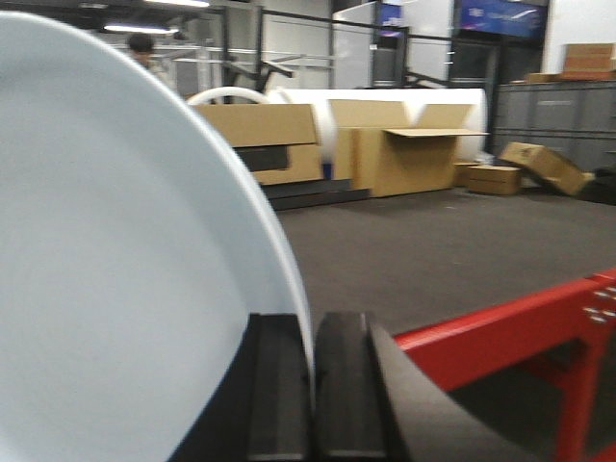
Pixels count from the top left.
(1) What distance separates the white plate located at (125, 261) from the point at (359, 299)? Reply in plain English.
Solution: The 3D distance between the white plate located at (125, 261) and the point at (359, 299) comes to 73.0 centimeters.
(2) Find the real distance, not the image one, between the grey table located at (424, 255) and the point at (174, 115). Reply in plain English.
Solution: The grey table located at (424, 255) and the point at (174, 115) sit about 101.4 centimeters from each other.
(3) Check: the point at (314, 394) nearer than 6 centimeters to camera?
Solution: no
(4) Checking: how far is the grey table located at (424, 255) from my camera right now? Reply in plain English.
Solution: The camera is separated from the grey table located at (424, 255) by 108.1 centimeters.
